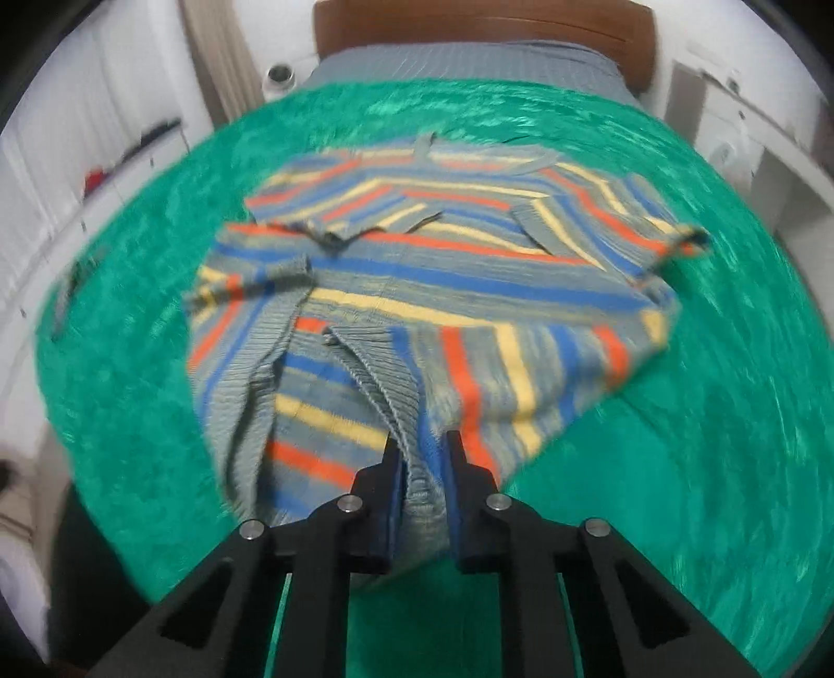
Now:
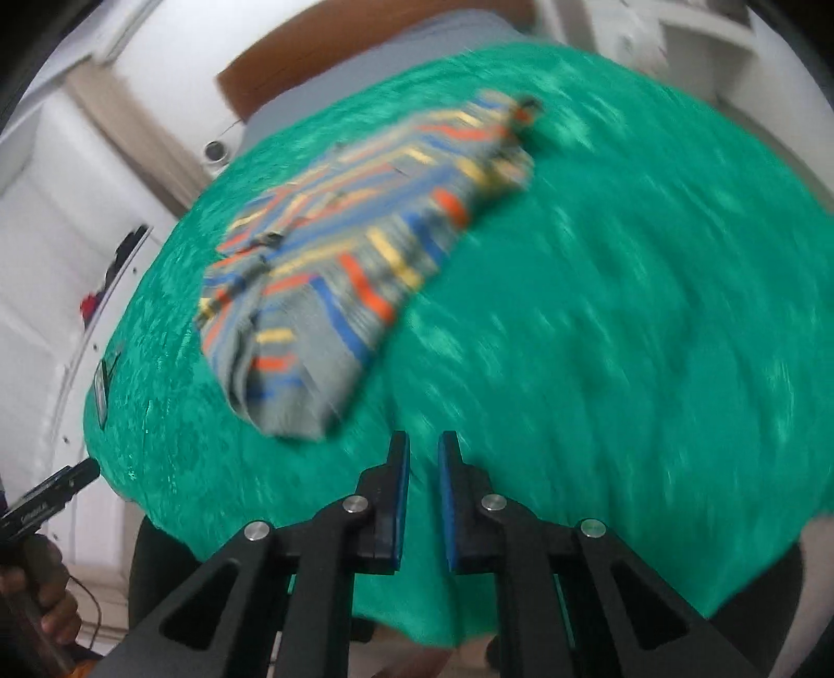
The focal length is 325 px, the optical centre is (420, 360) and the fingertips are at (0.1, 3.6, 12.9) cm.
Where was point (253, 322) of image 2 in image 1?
[275, 371]
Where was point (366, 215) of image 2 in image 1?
[484, 285]
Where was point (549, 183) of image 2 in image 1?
[684, 349]
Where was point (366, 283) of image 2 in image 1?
[476, 414]
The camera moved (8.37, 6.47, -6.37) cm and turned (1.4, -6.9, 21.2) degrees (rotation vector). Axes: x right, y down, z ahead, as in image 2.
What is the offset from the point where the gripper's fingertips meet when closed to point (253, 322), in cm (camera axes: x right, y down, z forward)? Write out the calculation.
Same point in image 1: (275, 371)
Lens distortion: large, but it has little effect on this depth
Without the rotation = (275, 371) rotated by (-1.4, 6.9, -21.2) degrees = (333, 421)
Disparity in y = 421 - 322 = 99 px
Pixels from centre = 421 - 360 = 61 px
Depth = (focal length × move down - pixels from centre × move ahead) / disparity = (325 × 6.47 - 61 × (-6.37)) / 99 = (2102.75 - (-388.57)) / 99 = 2491.32 / 99 = 25.2 cm
Right of the camera ≈ -14.4 cm
Down from the camera ≈ -3.3 cm
Offset = (right, down, depth) - fingertips = (-14.4, -3.3, 25.2) - (0.1, 3.6, 12.9) = (-14.5, -6.9, 12.3) cm
Between the fingers? no
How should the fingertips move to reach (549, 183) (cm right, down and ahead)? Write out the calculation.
Same point in image 1: (684, 349)
Lens distortion: too large to triangulate
Depth by eye ≈ 21.2 cm
Right of the camera ≈ 10.1 cm
Down from the camera ≈ -13.8 cm
Offset = (right, down, depth) - fingertips = (10.1, -13.8, 21.2) - (0.1, 3.6, 12.9) = (10.0, -17.4, 8.3) cm
Between the fingers? no
